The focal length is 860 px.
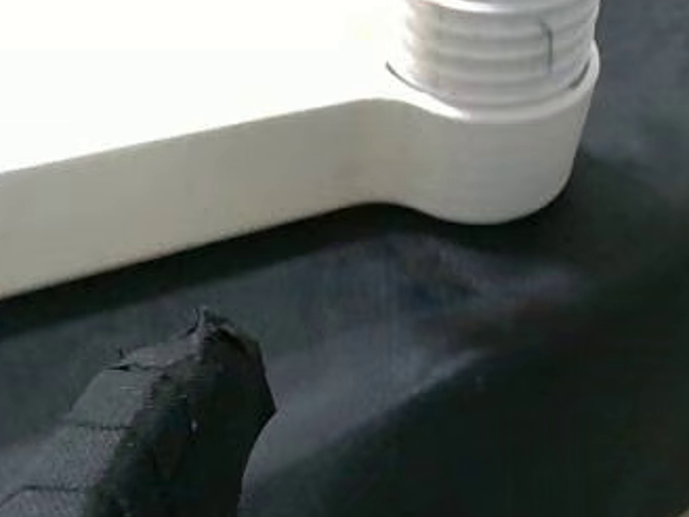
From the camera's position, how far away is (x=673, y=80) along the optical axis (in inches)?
10.91

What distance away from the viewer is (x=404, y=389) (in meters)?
0.20

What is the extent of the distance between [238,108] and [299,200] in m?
0.03

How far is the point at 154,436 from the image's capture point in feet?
0.26

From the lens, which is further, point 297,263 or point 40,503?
point 297,263

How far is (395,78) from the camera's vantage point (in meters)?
0.21

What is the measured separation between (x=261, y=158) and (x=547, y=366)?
0.09m

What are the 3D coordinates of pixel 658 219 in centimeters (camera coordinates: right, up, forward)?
(8.9, 1.1, 23.3)

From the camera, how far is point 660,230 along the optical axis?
0.23 meters

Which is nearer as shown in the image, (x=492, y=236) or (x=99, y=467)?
(x=99, y=467)

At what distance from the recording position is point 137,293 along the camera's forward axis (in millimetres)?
215

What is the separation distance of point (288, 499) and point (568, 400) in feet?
0.27

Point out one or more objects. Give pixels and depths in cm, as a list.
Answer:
- socket (496, 97): 19.8 cm

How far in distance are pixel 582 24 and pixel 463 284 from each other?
0.07 metres

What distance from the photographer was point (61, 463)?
7.5 centimetres

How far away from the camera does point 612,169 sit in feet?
0.81

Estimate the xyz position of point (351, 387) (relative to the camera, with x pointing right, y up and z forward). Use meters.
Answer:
(0.002, -0.029, 0.196)
